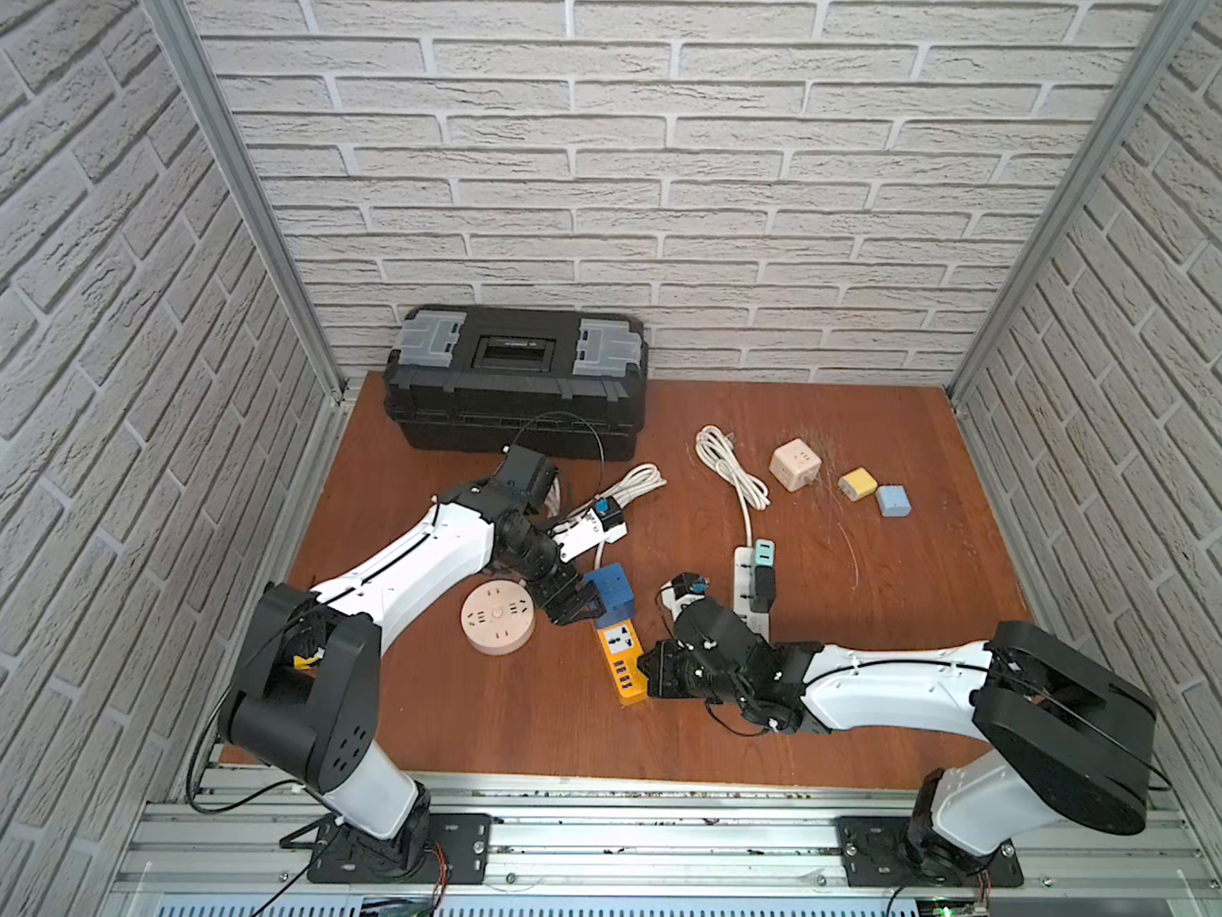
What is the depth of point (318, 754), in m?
0.444
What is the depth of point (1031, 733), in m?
0.445
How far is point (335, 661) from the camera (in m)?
0.448
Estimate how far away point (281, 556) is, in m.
1.057
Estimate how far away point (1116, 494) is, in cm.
87.5
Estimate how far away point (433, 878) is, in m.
0.734
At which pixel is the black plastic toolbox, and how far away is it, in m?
(543, 383), 0.998 m
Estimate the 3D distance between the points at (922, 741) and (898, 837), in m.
0.132
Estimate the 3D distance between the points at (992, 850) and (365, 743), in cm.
57.7
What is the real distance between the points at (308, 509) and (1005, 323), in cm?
120.9
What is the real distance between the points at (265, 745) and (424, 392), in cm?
62.8
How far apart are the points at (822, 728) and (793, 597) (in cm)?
35.6
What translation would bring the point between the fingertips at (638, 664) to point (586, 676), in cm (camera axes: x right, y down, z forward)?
-6.9, 2.5, 2.7
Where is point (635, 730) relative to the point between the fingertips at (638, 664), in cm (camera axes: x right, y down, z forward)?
-0.4, 8.1, -1.5
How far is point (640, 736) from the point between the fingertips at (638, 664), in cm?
8.9
